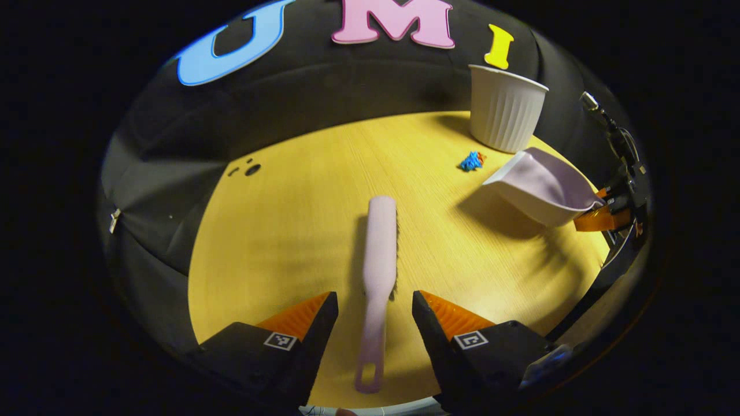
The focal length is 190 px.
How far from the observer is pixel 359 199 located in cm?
31.6

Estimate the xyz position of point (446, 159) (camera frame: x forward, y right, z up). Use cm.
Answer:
(36.5, 16.6, 12.9)

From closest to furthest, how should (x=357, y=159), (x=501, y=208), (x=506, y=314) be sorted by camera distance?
(x=506, y=314), (x=501, y=208), (x=357, y=159)

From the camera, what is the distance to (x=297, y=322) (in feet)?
0.292

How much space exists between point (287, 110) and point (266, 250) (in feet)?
1.360

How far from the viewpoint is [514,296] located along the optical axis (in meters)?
0.173

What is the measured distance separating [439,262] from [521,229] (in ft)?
0.551

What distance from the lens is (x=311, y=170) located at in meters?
0.389

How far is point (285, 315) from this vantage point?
96 mm

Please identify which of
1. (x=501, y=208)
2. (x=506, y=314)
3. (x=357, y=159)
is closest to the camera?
(x=506, y=314)

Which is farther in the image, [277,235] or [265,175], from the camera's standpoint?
[265,175]

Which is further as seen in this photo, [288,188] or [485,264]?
[288,188]

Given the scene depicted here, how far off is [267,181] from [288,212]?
147 mm

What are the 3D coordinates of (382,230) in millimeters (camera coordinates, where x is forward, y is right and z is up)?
(201, 14, -24)

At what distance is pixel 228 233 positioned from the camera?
0.999ft

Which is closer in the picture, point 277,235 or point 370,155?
point 277,235

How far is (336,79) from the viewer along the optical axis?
1.167 feet

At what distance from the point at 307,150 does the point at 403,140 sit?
25.4 centimetres

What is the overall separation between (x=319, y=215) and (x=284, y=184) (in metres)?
0.145

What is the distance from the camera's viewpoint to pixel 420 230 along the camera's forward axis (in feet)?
0.867

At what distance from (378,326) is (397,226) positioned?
17.0cm

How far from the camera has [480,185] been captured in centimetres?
30.7

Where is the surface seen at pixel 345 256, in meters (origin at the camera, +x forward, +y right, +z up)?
(0.252, -0.035, -0.072)
